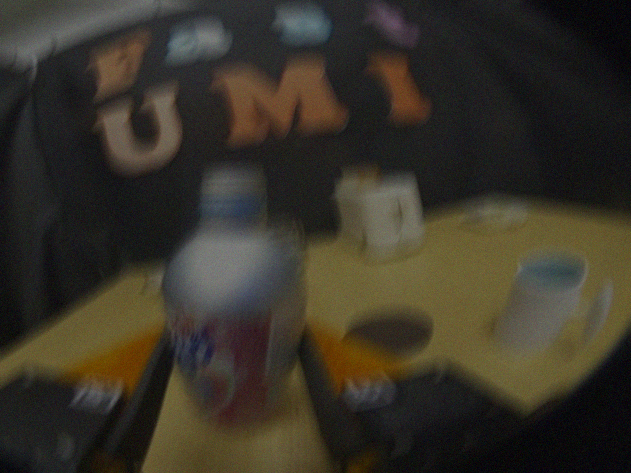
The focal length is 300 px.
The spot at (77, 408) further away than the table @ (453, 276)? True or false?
False.
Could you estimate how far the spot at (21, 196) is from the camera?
In this image, the depth of the spot at (21, 196) is roughly 54.6 centimetres.
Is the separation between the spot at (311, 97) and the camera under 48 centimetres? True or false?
False.
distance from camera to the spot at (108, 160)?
The camera sees the spot at (108, 160) at a depth of 71.0 centimetres.
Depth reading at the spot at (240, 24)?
Judging by eye, the spot at (240, 24) is 64.9 centimetres from the camera.
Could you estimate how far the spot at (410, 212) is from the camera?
The z-distance from the camera to the spot at (410, 212) is 51.8 centimetres.
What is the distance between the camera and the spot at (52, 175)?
The spot at (52, 175) lies at roughly 64.5 centimetres from the camera.
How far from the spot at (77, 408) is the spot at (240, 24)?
The segment joining the spot at (240, 24) and the spot at (77, 408) has a length of 99.5 centimetres.
